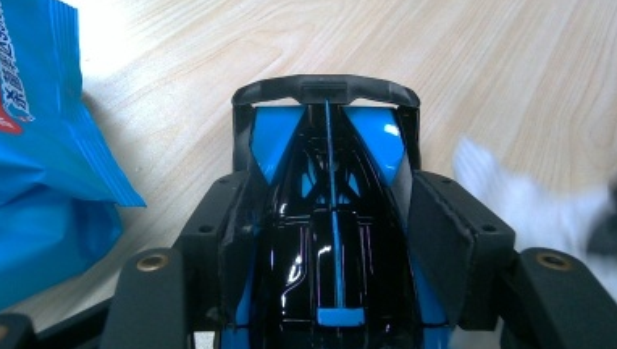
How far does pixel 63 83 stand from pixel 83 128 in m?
0.02

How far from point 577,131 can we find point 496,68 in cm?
5.2

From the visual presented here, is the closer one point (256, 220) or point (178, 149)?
point (256, 220)

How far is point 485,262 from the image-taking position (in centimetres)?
6.7

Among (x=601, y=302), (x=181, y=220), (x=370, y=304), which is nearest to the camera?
(x=601, y=302)

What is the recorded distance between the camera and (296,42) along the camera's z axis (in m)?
0.20

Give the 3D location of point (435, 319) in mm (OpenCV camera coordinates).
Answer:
(30, 34, 82)

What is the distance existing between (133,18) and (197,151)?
0.11 m

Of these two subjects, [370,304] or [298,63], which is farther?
[298,63]

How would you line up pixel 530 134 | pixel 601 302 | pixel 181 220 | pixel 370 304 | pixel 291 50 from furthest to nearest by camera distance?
pixel 291 50 > pixel 530 134 > pixel 181 220 > pixel 370 304 > pixel 601 302

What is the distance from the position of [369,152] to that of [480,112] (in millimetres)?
102

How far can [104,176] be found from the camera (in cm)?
10.6

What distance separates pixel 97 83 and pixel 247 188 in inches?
5.16

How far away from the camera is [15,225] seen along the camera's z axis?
9.5 cm

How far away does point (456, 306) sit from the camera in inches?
2.85

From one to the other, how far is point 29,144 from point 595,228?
0.651 ft

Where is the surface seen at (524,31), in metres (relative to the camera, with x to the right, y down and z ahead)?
(0.132, -0.088, 0.218)

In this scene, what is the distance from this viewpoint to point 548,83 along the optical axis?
19.2 centimetres

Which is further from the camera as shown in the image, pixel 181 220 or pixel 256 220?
pixel 181 220

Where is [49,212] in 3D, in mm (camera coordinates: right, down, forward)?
(-75, 11, 99)

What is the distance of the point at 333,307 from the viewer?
76 mm

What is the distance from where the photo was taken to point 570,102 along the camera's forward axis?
184mm

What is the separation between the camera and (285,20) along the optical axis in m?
0.21
